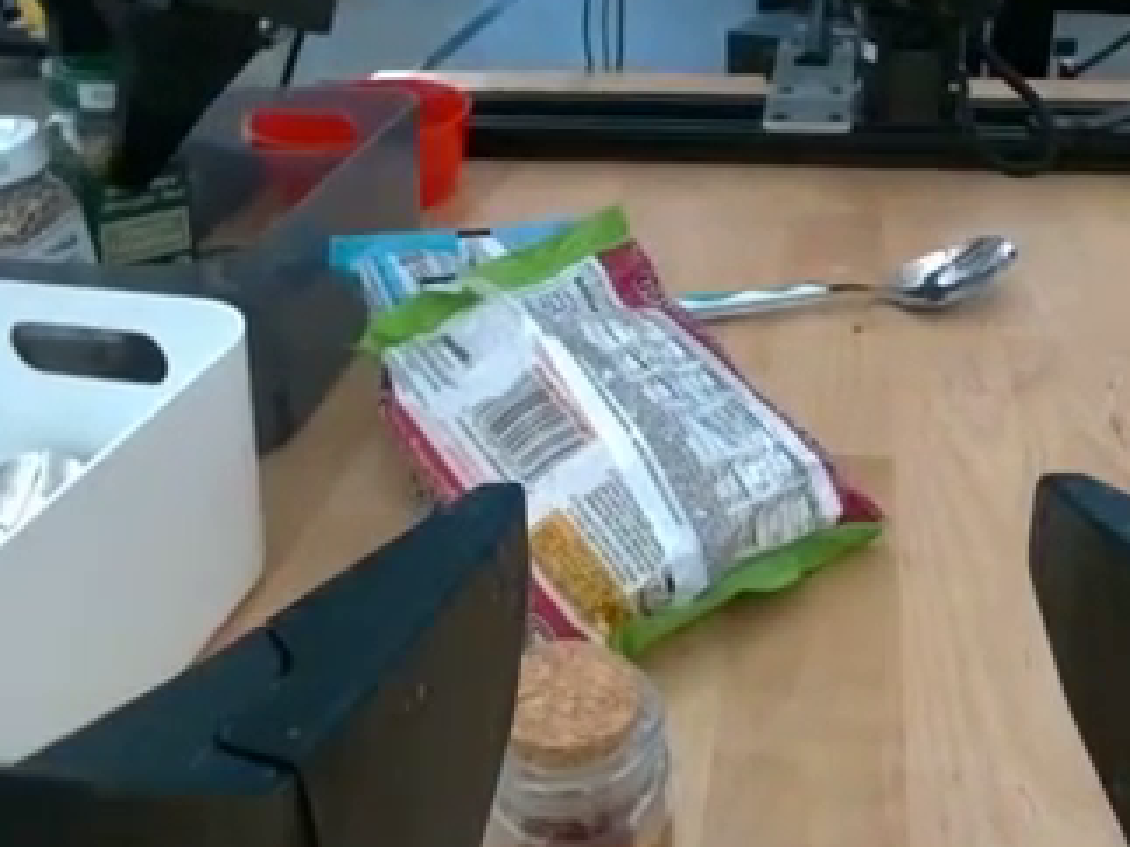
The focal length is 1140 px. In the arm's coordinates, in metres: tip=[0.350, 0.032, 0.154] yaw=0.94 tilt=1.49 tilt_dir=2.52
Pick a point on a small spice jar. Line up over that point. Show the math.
Small spice jar: pixel (582, 768)
Spot straight below the gripper: below the image
Error right in the image: about -0.029 m
Error up in the image: about 0.069 m
Image right, in the arm's axes = (cos(yaw), sin(yaw)) = (cos(0.94), sin(0.94)) = (0.590, 0.808)
Image up, in the arm's axes = (-sin(yaw), cos(yaw)) = (-0.808, 0.590)
Move = error right * image right + error up * image up = -0.029 * (0.590, 0.808) + 0.069 * (-0.808, 0.590) = (-0.073, 0.017) m
New position = tip + move = (0.350, 0.032) + (-0.073, 0.017) = (0.277, 0.049) m
Distance to move = sqrt((-0.073)^2 + 0.017^2) = 0.075 m
Lined up before moving (within 0.02 m)? 0.075 >= 0.02, so no
